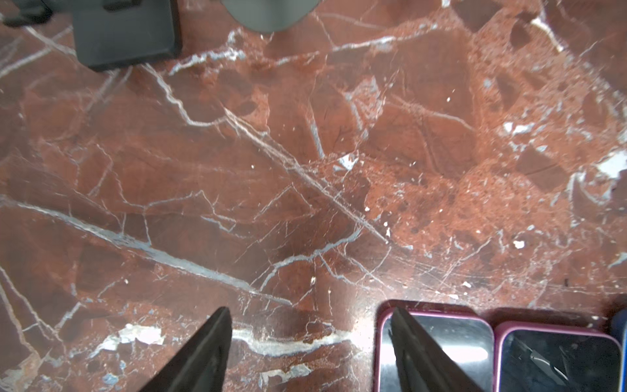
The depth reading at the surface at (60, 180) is 15.8 cm.
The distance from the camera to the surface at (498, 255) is 14.5 cm.
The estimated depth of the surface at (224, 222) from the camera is 15.3 cm.
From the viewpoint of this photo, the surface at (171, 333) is 15.3 cm away.
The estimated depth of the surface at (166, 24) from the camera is 14.7 cm.
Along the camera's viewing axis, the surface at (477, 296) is 14.5 cm out.
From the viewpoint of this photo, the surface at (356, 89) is 15.0 cm away.
